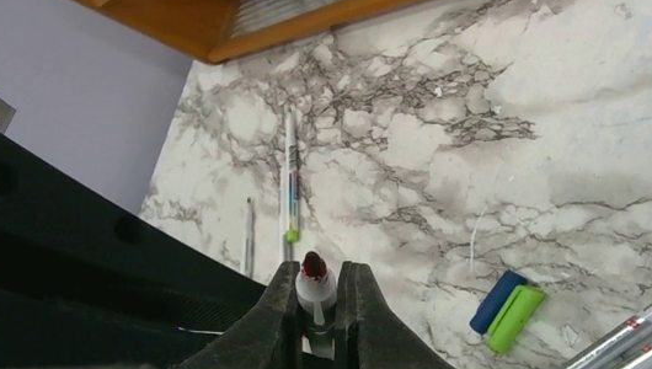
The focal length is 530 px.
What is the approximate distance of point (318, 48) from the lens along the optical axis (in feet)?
1.70

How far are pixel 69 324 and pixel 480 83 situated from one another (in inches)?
11.80

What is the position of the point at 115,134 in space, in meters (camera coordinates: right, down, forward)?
(-0.285, -0.067, 0.739)

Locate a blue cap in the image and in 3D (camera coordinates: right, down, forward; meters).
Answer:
[497, 299], at (0.096, 0.064, 0.290)

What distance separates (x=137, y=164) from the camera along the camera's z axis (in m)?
0.76

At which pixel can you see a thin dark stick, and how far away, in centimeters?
[249,233], 51.6 centimeters

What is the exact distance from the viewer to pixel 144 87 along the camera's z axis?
75.3cm

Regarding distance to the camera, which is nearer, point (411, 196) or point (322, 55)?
point (411, 196)

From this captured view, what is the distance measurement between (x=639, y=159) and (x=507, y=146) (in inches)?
3.11

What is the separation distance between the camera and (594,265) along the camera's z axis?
0.870ft

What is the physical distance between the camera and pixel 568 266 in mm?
275

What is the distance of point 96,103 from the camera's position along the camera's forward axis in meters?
0.72

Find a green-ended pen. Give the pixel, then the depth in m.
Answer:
[289,171], 0.487 m

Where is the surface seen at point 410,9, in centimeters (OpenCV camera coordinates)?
(6.8, -14.1, 43.3)

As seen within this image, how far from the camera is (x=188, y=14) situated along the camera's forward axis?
63.0cm

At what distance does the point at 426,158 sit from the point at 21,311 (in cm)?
29.1

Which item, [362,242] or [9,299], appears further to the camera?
[362,242]

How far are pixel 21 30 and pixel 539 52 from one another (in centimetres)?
60.6

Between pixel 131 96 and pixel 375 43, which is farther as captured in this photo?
pixel 131 96

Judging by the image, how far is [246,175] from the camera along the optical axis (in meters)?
0.55
